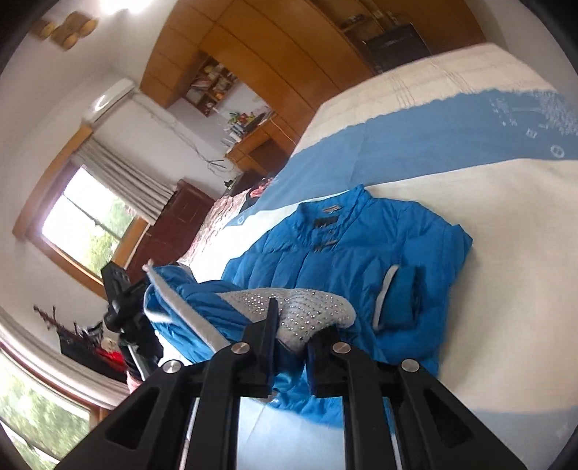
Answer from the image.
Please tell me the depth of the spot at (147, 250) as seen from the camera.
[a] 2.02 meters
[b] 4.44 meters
a
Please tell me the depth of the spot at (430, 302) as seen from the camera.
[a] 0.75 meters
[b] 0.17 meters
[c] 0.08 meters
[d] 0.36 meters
b
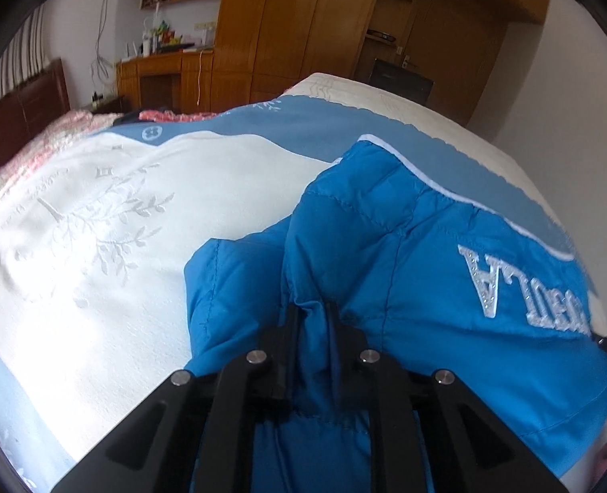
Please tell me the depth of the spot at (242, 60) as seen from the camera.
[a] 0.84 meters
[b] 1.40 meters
b
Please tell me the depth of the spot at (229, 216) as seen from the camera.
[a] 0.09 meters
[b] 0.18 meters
b
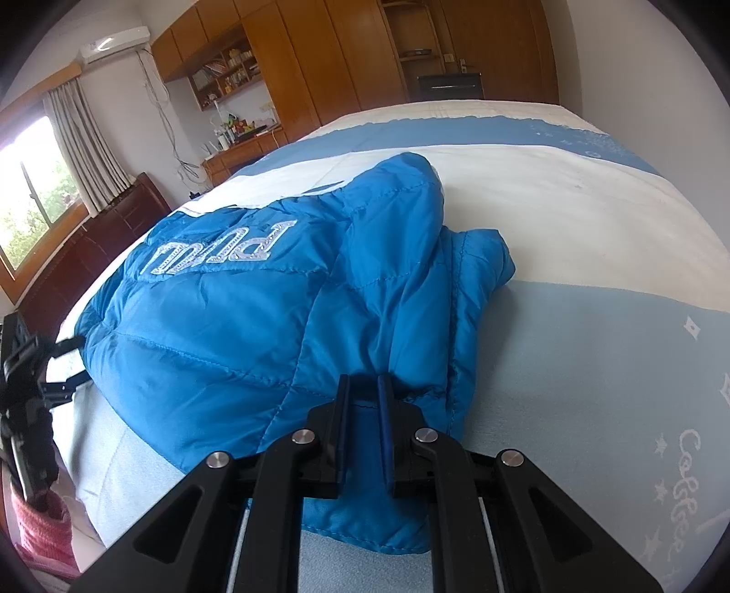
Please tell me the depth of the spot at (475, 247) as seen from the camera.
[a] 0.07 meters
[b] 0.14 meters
b
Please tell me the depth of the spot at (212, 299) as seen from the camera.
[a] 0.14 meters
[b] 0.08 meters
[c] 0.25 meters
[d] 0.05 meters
a
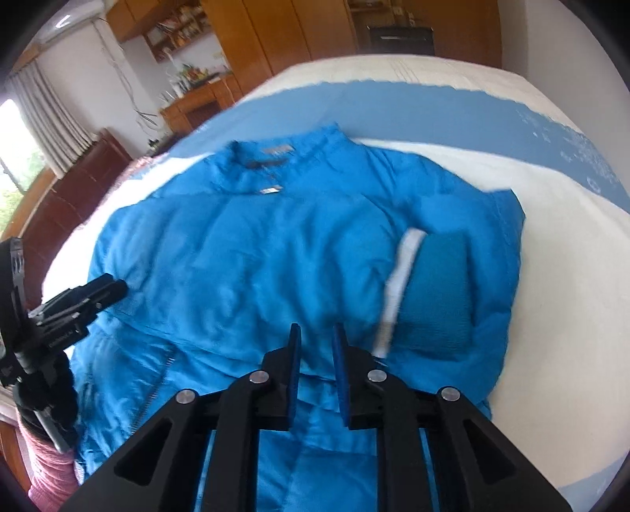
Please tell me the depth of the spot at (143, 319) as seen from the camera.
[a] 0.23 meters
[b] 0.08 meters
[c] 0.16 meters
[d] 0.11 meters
c
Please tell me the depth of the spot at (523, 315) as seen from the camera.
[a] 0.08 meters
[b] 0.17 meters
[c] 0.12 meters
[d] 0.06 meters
c
